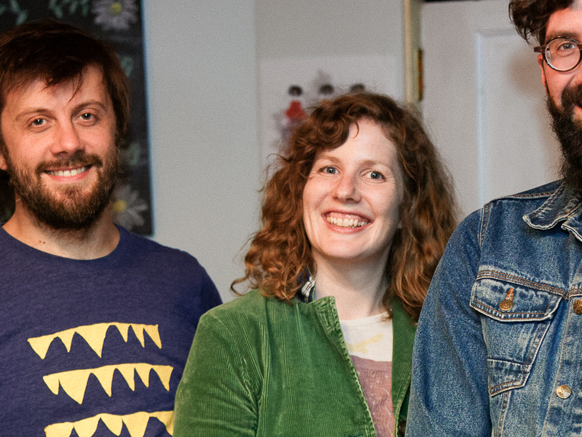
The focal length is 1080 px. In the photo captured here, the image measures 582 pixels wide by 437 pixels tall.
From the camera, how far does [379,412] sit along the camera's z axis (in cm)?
194

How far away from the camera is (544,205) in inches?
73.7

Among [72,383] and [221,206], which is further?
[221,206]

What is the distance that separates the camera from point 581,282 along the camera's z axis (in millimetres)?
1743

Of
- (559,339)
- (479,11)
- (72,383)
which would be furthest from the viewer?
(479,11)

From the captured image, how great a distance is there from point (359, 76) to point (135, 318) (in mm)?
1143

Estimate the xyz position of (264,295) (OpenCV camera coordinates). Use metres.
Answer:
(-0.05, 0.14, 2.02)

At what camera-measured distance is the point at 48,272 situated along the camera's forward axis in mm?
2284

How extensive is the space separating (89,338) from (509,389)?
0.90 metres

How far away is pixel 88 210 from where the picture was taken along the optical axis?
90.9 inches

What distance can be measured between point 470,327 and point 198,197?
154cm

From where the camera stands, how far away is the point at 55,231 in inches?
92.2

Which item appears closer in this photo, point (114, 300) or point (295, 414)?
point (295, 414)

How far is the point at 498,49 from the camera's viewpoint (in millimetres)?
3056

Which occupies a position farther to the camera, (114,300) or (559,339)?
(114,300)

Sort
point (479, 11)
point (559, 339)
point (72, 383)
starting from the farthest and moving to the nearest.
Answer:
1. point (479, 11)
2. point (72, 383)
3. point (559, 339)

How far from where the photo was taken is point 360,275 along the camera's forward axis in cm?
207

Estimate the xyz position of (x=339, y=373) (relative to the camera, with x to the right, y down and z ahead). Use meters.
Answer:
(0.09, 0.28, 1.94)

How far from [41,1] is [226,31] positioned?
56 centimetres

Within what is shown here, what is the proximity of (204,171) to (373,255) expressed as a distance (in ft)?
4.07

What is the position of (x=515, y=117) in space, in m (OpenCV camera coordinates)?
(0.63, -0.28, 3.05)

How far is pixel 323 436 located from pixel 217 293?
0.69m

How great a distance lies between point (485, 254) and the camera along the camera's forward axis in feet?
6.11
